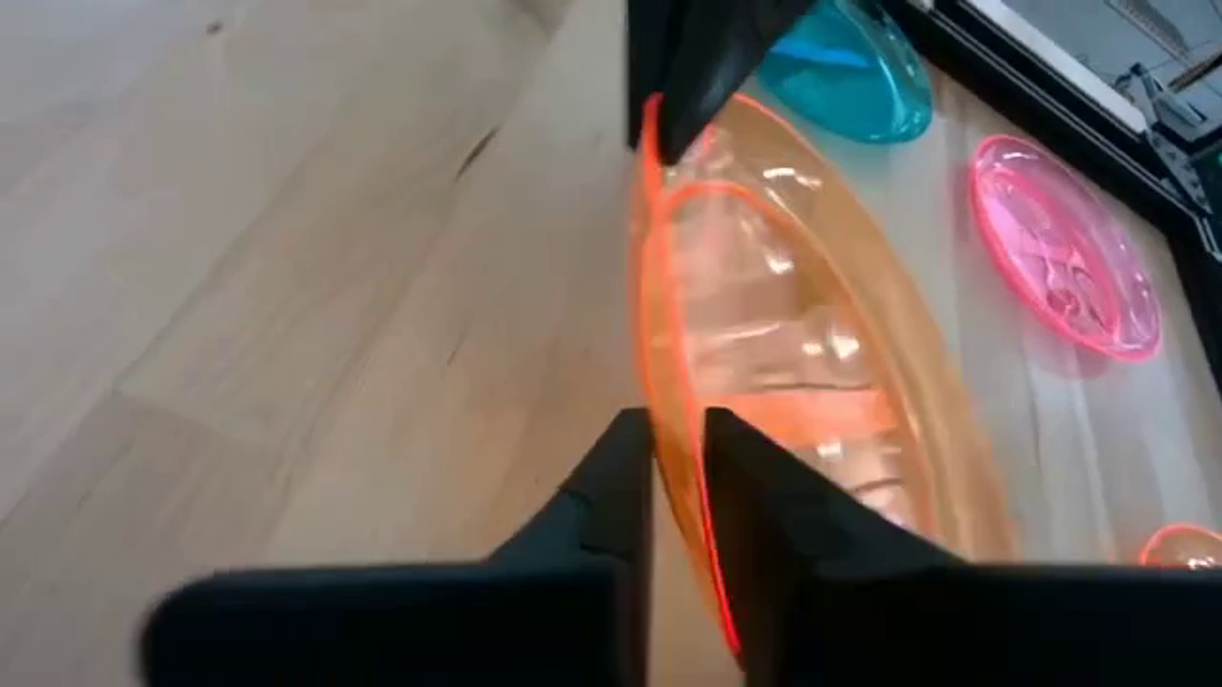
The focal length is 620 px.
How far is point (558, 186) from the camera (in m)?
0.23
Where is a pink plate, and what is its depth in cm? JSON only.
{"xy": [1058, 245], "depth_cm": 39.3}
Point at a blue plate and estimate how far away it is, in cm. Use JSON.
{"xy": [842, 69], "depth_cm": 34.9}
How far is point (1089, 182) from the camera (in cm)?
46.3
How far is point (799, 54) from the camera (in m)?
0.34
